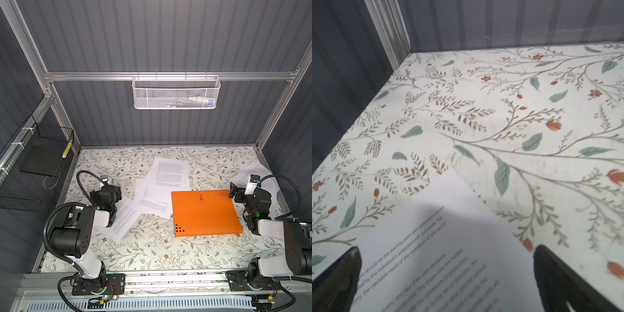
Q: Within 0.03 metres, is the end effector aimed at the printed sheet near (440, 269)? (Y/N)
A: N
Q: Along the approach direction, how far must the gripper still advance to reach the printed sheet near (440, 269) (meters)?
A: 0.026 metres or so.
